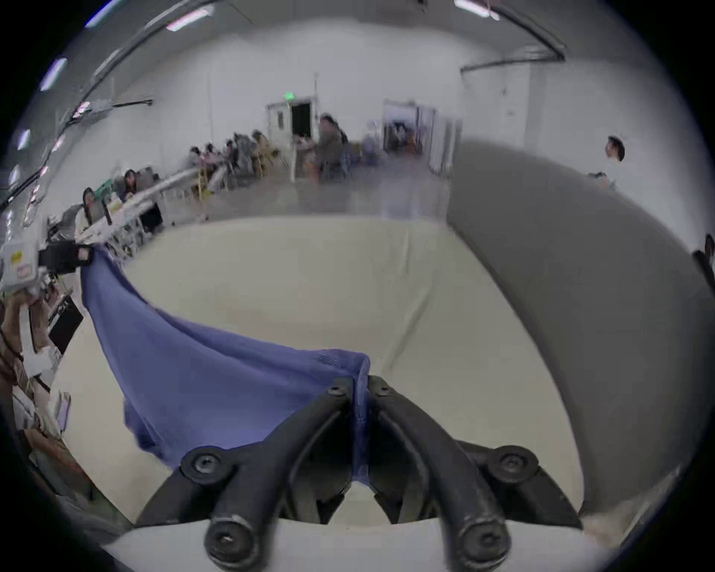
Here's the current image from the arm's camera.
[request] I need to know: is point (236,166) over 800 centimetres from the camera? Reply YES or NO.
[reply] NO
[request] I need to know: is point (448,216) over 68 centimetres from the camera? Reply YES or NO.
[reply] YES
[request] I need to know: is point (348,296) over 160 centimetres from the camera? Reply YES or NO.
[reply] NO
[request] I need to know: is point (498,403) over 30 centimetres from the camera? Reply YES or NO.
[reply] YES
